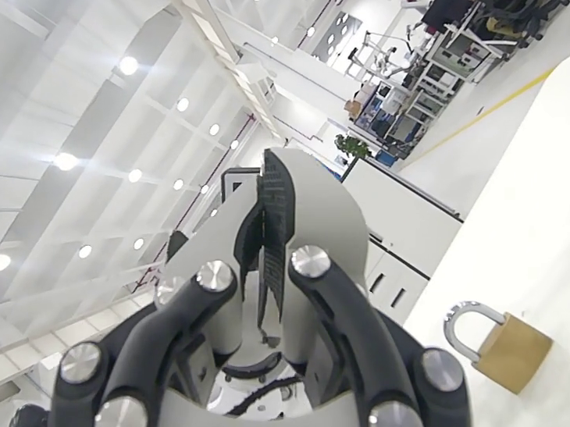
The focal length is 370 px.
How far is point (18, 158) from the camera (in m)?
3.472
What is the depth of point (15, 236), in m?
4.046
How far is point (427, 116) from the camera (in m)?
5.989
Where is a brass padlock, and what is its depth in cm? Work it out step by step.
Pixel: (509, 356)
Endpoints: (475, 368), (509, 314)
Size in pixels = √((509 − 475)² + (368 − 314)²) = 64 px
Physical size ≈ 4.3 cm
Depth = focal length × physical size / size in pixels = 370 × 4.3 / 64 = 24.9 cm
